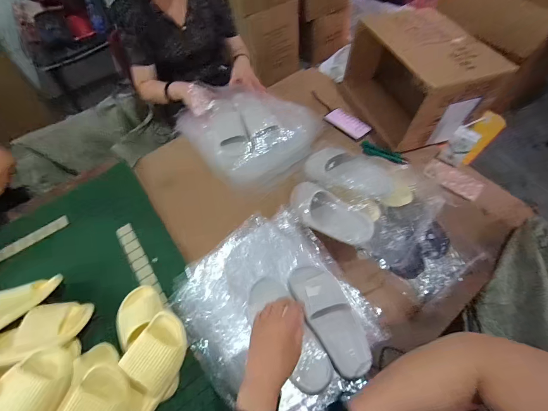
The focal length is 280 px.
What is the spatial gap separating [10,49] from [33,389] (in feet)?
6.574

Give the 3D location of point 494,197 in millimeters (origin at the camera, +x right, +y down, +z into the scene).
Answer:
(601, -21, 754)

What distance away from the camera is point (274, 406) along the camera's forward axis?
355mm

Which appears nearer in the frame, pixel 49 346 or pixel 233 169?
pixel 49 346

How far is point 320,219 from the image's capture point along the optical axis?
698 millimetres

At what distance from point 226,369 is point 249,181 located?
47.7cm

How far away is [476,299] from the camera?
2.166 ft

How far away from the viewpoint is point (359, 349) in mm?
586

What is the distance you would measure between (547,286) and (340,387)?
0.480 meters

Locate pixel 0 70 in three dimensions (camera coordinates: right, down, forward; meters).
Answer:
(-1.401, -0.695, 1.486)

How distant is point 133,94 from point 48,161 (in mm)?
383

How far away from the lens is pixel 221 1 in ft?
3.309

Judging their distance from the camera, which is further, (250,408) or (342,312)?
(342,312)

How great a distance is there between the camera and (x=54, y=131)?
40.16 inches

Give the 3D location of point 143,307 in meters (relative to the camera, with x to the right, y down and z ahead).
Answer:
(-0.305, 0.238, 0.666)

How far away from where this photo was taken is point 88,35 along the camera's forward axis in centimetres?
164.3

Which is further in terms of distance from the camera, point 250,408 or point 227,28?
point 227,28

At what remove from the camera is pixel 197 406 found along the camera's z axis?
0.575m

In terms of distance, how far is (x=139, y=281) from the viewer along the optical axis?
714 millimetres

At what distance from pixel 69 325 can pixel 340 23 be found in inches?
79.75

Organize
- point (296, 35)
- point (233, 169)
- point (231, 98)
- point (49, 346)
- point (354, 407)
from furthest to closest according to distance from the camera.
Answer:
point (296, 35)
point (231, 98)
point (233, 169)
point (49, 346)
point (354, 407)

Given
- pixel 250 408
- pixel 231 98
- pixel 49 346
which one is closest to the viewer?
pixel 250 408

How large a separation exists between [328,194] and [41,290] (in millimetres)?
715
